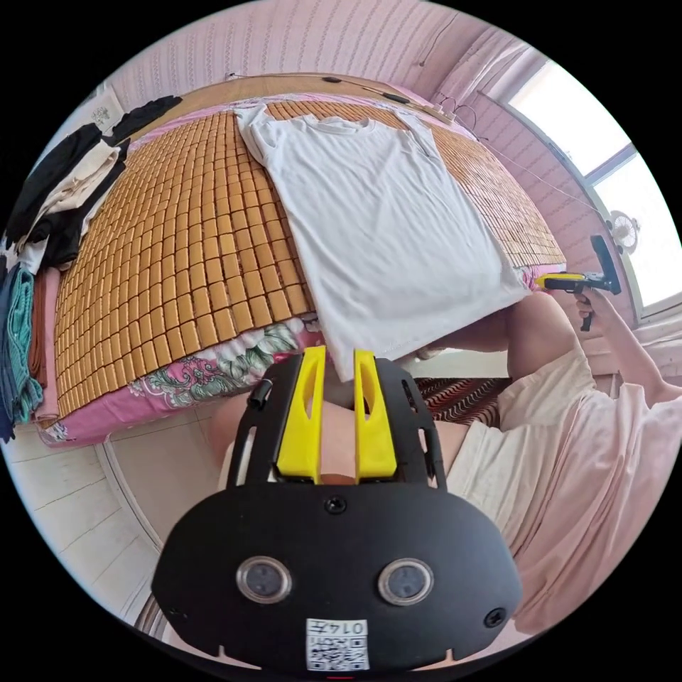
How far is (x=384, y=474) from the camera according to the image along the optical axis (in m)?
0.06

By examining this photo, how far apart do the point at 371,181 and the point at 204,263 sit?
0.34 meters

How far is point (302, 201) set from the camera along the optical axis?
271mm

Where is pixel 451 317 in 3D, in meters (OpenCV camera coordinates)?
(0.190, -0.053, 0.320)

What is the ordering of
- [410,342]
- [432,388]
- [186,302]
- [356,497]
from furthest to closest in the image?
[432,388] → [410,342] → [186,302] → [356,497]

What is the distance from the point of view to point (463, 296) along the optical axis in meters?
0.33

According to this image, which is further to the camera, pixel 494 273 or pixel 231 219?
pixel 494 273

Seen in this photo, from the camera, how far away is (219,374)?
0.761 ft

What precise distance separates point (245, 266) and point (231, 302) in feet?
0.18

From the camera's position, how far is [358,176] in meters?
0.31

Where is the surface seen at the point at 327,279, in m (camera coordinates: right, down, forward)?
(-0.022, -0.092, 0.261)

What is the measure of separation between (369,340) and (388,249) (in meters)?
0.15

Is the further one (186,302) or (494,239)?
(494,239)

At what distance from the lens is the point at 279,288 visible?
0.24 m

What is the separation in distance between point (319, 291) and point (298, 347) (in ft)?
0.25

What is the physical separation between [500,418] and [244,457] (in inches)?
16.10

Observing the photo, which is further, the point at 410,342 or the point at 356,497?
the point at 410,342

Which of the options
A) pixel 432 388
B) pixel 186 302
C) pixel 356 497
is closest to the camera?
pixel 356 497

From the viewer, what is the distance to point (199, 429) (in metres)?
0.67

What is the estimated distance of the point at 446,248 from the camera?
323 millimetres

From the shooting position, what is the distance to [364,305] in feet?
0.89

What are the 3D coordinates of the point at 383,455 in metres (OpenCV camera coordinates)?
(0.014, 0.038, 0.064)

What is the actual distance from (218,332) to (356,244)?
228mm
